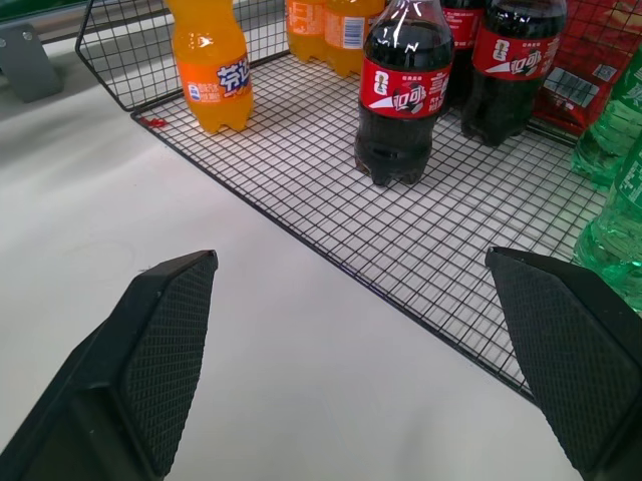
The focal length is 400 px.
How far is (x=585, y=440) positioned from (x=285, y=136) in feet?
1.105

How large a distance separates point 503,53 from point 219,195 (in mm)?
244

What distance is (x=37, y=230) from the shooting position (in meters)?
0.277

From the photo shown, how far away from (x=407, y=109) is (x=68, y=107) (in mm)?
339

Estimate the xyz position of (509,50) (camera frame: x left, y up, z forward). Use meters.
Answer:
(-0.146, 0.142, 0.298)

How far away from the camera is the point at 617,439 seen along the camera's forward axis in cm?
6.1

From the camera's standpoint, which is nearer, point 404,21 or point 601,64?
point 404,21

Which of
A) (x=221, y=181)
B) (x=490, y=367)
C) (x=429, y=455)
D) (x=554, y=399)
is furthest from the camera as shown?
(x=221, y=181)

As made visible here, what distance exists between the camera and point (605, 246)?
0.234 m

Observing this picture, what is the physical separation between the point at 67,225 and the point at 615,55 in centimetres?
47.8

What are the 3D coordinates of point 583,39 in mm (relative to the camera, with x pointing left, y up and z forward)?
(-246, 183, 363)

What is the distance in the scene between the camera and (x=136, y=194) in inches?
12.08

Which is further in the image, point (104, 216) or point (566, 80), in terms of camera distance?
point (566, 80)

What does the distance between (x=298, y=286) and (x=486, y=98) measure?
0.751 feet

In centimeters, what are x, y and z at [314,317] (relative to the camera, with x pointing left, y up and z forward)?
(0.1, -4.7, 23.5)

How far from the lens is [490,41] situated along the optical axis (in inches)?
11.94

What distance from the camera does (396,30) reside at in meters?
0.248

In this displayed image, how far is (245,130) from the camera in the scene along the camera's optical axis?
0.377m

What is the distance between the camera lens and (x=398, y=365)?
0.703 feet

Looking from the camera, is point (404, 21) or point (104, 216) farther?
point (104, 216)

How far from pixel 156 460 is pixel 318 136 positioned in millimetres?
334

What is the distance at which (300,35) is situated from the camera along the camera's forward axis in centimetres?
45.0

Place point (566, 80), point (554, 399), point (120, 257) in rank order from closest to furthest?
point (554, 399) < point (120, 257) < point (566, 80)
